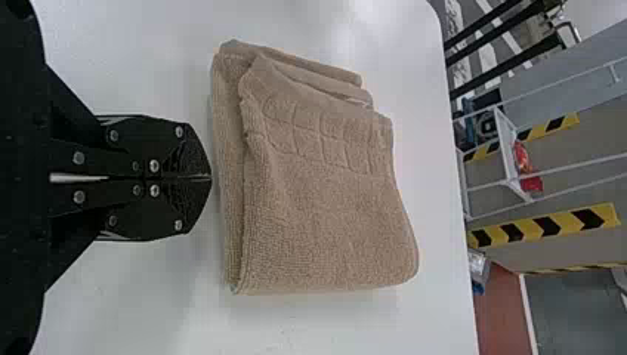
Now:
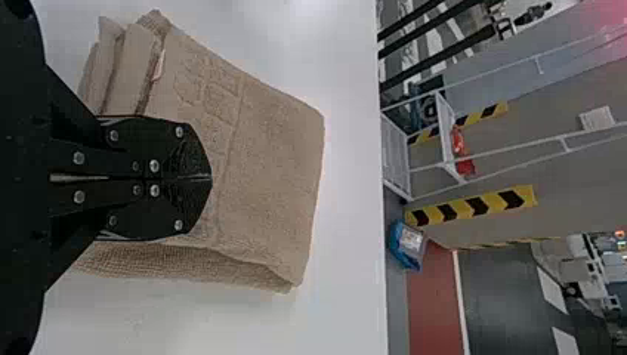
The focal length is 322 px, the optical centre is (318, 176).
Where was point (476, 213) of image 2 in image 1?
[547, 234]
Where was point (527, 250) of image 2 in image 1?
[608, 275]
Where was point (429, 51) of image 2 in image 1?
[483, 67]
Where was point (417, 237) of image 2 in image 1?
[479, 259]
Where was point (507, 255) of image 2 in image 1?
[584, 280]
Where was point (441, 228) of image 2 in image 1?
[505, 249]
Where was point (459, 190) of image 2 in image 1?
[525, 208]
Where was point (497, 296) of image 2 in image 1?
[575, 327]
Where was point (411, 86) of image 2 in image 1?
[465, 102]
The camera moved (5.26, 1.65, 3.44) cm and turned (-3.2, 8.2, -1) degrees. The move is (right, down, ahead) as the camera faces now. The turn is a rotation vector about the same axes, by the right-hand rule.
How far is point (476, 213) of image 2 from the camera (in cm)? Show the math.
Match in image 1: (547, 234)
Lens distortion: small
Without the rotation = (547, 234) rotated by (3.2, -8.2, 1) degrees = (481, 215)
Shift in x = 481 - 476 = 5 px, too small to triangulate
Depth by eye ≈ 196.4 cm
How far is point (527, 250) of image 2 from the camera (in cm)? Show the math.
Match in image 1: (608, 275)
Lens distortion: small
Without the rotation = (608, 275) rotated by (3.2, -8.2, 1) degrees = (529, 250)
Shift in x = 529 - 527 = 2 px, too small to triangulate
Depth by eye ≈ 518.7 cm
